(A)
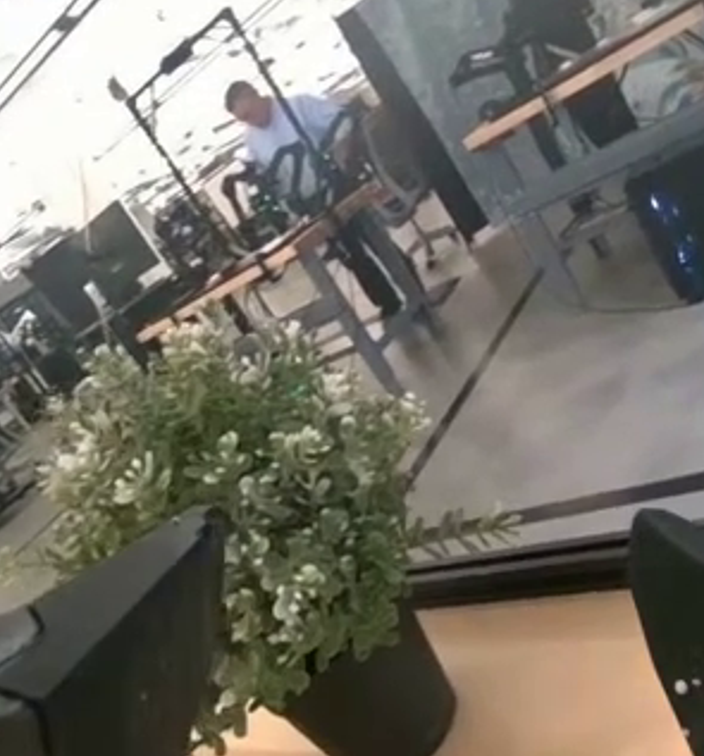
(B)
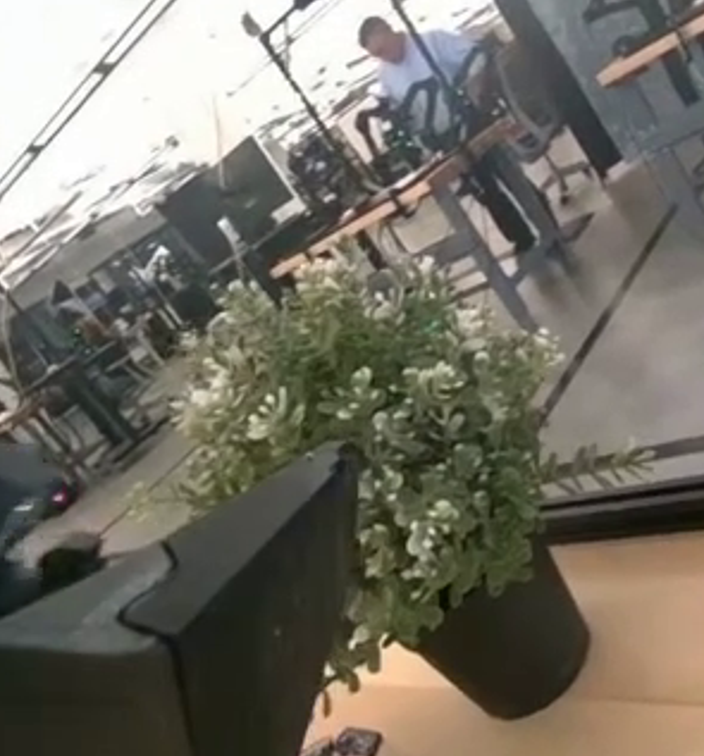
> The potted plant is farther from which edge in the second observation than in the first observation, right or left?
left
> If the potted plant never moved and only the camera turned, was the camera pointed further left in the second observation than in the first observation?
yes
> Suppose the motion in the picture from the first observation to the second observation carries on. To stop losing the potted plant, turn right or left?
right
